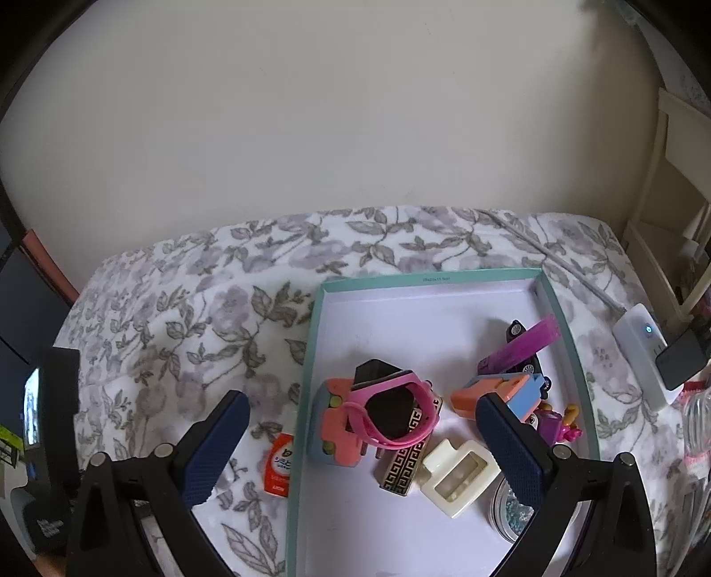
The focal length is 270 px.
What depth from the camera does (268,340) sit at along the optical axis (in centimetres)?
27.0

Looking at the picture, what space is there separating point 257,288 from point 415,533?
301 millimetres

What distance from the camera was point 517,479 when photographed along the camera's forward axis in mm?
66

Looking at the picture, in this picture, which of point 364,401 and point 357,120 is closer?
point 364,401

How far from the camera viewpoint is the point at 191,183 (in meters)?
0.39

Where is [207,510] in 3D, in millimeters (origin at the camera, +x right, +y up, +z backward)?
(-139, -180, -170)

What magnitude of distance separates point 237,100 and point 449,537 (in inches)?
21.24

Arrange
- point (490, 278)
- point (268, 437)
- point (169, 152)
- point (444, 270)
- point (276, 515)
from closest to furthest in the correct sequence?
point (276, 515) → point (268, 437) → point (490, 278) → point (444, 270) → point (169, 152)

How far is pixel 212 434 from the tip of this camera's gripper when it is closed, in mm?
74

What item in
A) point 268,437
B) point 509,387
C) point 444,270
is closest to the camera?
point 509,387

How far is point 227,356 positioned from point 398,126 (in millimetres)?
349

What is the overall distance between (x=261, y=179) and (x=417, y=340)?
0.34 m

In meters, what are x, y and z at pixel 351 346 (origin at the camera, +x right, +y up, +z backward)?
(-0.008, -0.031, -0.247)

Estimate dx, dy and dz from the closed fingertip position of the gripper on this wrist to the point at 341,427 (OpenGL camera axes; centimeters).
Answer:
(-1.5, -4.7, -5.6)

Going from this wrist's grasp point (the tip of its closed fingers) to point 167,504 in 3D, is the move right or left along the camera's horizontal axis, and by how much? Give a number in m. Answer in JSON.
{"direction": "left", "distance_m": 0.048}

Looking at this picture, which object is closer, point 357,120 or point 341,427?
point 341,427

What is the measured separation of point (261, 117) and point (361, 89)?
0.15 meters

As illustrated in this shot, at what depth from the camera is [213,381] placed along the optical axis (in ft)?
0.83

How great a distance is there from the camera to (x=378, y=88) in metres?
0.26

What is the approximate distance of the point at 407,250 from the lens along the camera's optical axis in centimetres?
31.1

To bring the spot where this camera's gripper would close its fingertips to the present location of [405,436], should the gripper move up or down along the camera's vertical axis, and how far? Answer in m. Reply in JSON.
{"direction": "down", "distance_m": 0.045}

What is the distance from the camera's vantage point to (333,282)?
261mm

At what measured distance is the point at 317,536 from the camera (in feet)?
0.50

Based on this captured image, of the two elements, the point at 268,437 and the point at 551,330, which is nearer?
the point at 551,330

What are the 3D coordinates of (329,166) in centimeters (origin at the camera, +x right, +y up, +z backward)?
(-4.5, 21.0, -35.3)

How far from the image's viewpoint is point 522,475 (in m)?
0.06

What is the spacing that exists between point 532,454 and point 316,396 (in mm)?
171
